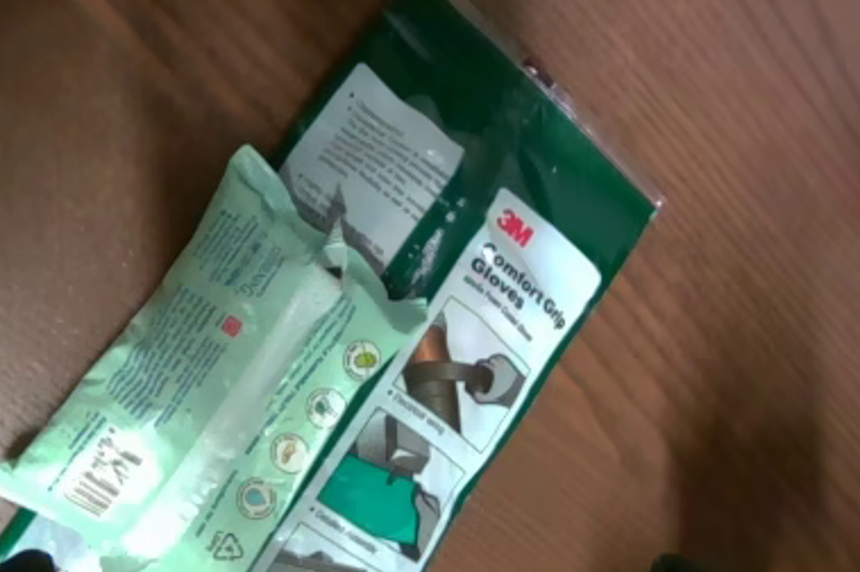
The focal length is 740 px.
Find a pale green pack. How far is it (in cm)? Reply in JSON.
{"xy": [164, 464], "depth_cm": 21.7}
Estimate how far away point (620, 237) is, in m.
0.298
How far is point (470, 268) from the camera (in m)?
0.268
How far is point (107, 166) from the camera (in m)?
0.238
